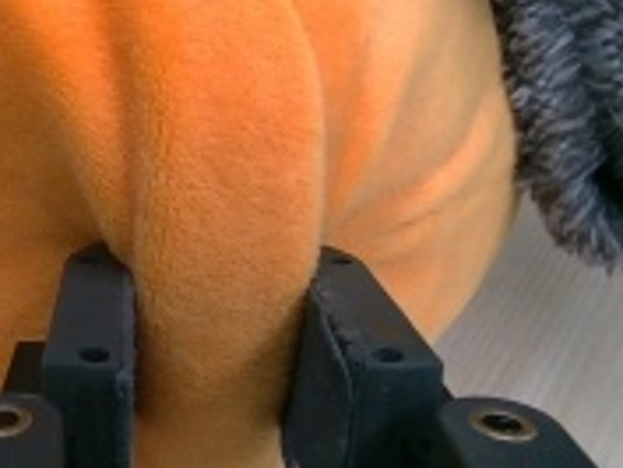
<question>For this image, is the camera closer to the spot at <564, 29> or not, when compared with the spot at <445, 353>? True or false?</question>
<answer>True</answer>
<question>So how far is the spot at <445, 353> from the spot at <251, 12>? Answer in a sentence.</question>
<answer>The distance separating the spot at <445, 353> and the spot at <251, 12> is roughly 146 mm.</answer>
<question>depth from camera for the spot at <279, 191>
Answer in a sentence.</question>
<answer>The camera is separated from the spot at <279, 191> by 80 mm.</answer>
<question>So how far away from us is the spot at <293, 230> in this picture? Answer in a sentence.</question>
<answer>In camera coordinates, the spot at <293, 230> has a depth of 83 mm.</answer>
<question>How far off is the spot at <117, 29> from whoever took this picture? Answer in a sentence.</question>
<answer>The distance between the camera and the spot at <117, 29> comes out to 73 mm.</answer>
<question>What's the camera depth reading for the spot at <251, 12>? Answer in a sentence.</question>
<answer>The estimated depth of the spot at <251, 12> from the camera is 75 mm.</answer>
